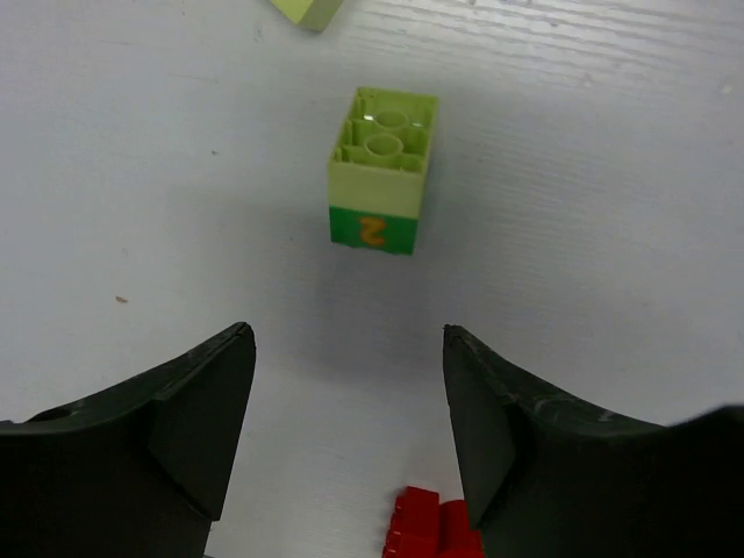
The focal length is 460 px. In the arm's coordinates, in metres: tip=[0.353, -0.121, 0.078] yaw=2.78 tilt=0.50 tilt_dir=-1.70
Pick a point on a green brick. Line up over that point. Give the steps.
Green brick: pixel (357, 229)
Where the gripper would land: (370, 266)
Offset right in the image ~ -0.001 m
Offset up in the image ~ 0.028 m
Image right, in the arm's axes = (cos(yaw), sin(yaw)) = (cos(2.78), sin(2.78)) = (-0.935, 0.354)
Image up, in the arm's axes = (-sin(yaw), cos(yaw)) = (-0.354, -0.935)
Move = offset right * image right + offset up * image up = -0.001 * (-0.935, 0.354) + 0.028 * (-0.354, -0.935) = (-0.009, -0.027) m
Goal = tip + move = (0.353, -0.121) + (-0.009, -0.027) = (0.344, -0.148) m
Distance to move = sqrt((-0.009)**2 + (-0.027)**2) = 0.028 m
Lined up already (within 0.02 m)? 0.028 >= 0.02, so no
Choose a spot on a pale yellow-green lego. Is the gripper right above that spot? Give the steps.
Pale yellow-green lego: pixel (316, 20)
Where the gripper would land: (370, 266)
Offset right in the image ~ -0.016 m
Offset up in the image ~ 0.097 m
Image right, in the arm's axes = (cos(yaw), sin(yaw)) = (cos(2.78), sin(2.78)) = (-0.935, 0.354)
Image up, in the arm's axes = (-sin(yaw), cos(yaw)) = (-0.354, -0.935)
Move = offset right * image right + offset up * image up = -0.016 * (-0.935, 0.354) + 0.097 * (-0.354, -0.935) = (-0.019, -0.096) m
Goal = tip + move = (0.353, -0.121) + (-0.019, -0.096) = (0.334, -0.217) m
Distance to move = sqrt((-0.019)**2 + (-0.096)**2) = 0.098 m
Lined up (within 0.02 m)? 0.098 >= 0.02, so no
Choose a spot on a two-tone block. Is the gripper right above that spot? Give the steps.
Two-tone block: pixel (378, 165)
Where the gripper would land: (370, 266)
Offset right in the image ~ 0.007 m
Offset up in the image ~ 0.051 m
Image right, in the arm's axes = (cos(yaw), sin(yaw)) = (cos(2.78), sin(2.78)) = (-0.935, 0.354)
Image up, in the arm's axes = (-sin(yaw), cos(yaw)) = (-0.354, -0.935)
Move = offset right * image right + offset up * image up = 0.007 * (-0.935, 0.354) + 0.051 * (-0.354, -0.935) = (-0.025, -0.045) m
Goal = tip + move = (0.353, -0.121) + (-0.025, -0.045) = (0.328, -0.166) m
Distance to move = sqrt((-0.025)**2 + (-0.045)**2) = 0.051 m
Lined up (within 0.02 m)? 0.051 >= 0.02, so no
